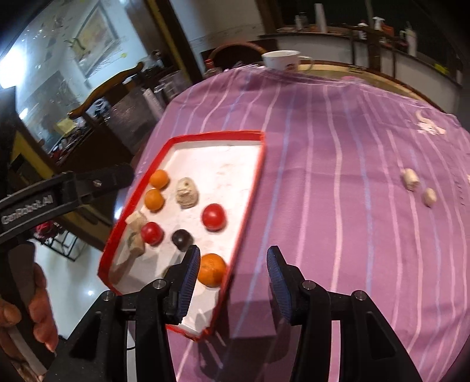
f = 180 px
Q1. Hey, how wide's the red tomato at pixel x=214, y=220? Round it. Tell me briefly.
A1. Probably around 3 cm.

Q2. camera to the striped purple cloth distance pls
Round it. Tell me briefly.
A2. About 20 cm.

Q3. Estimate the camera's range to the red tomato at pixel x=214, y=220. Round it. Tell me briefly.
A3. The red tomato at pixel x=214, y=220 sits about 21 cm away.

Q4. Distance, the striped purple cloth at pixel x=333, y=202 to the red tomato at pixel x=214, y=220? Round it. Tell me briefly.
A4. Approximately 15 cm.

